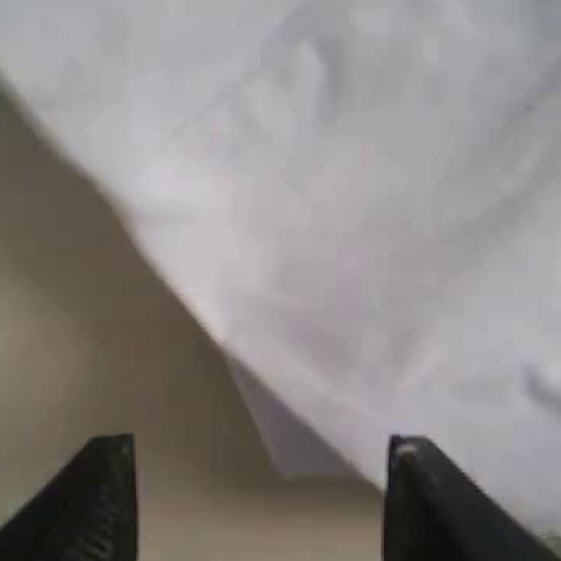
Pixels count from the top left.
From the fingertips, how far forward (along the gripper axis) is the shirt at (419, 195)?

5.0 centimetres

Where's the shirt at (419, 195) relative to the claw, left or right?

right

